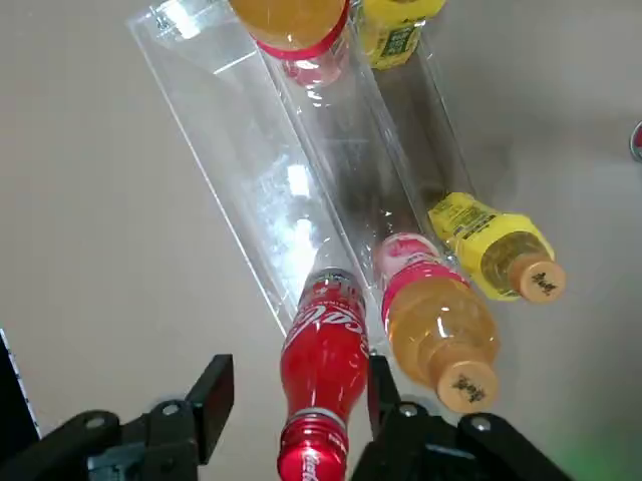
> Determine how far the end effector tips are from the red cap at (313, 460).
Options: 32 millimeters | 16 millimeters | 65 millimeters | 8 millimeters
32 millimeters
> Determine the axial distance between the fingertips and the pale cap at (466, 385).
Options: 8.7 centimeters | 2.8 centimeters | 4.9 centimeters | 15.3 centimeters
2.8 centimeters
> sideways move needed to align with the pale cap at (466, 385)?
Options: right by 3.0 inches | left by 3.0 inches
right by 3.0 inches
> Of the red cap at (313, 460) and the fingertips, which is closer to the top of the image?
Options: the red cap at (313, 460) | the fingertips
the fingertips
